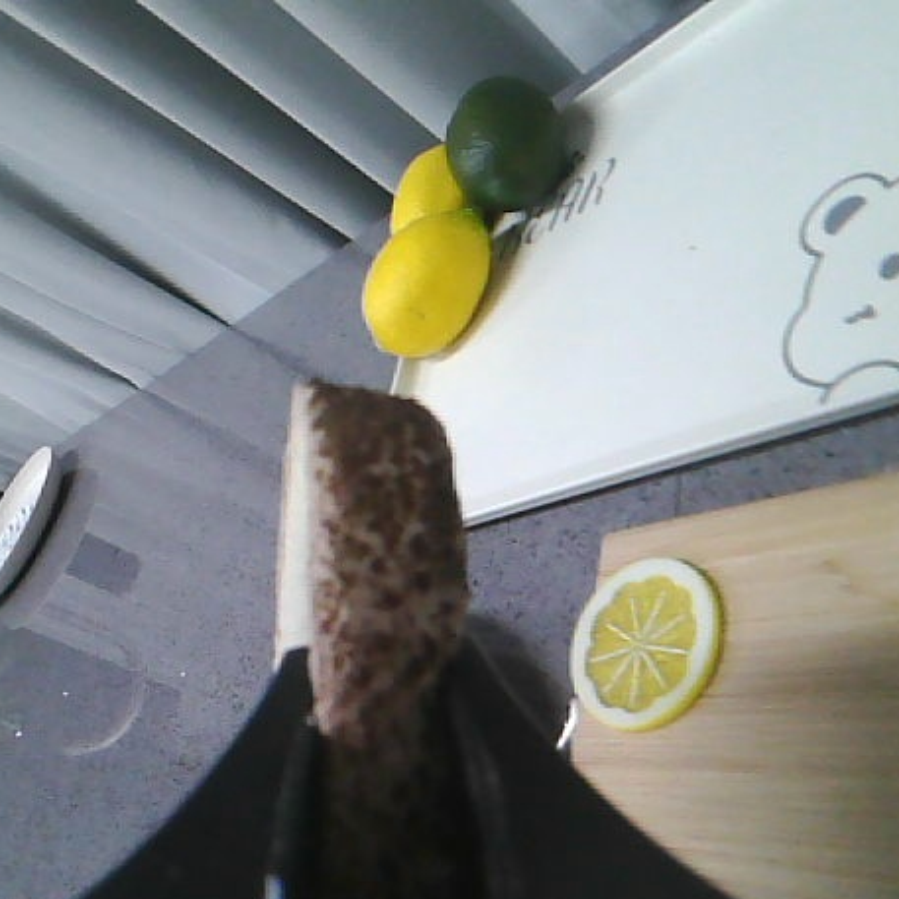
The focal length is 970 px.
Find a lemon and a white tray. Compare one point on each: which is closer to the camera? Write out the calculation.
Lemon: pixel (650, 628), depth ≈ 31.8 cm
White tray: pixel (677, 315), depth ≈ 41.3 cm
Compare the depths: 31.8 < 41.3
Closer: lemon
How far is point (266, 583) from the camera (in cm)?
59.8
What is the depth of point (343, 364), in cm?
67.1
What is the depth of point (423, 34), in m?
0.625
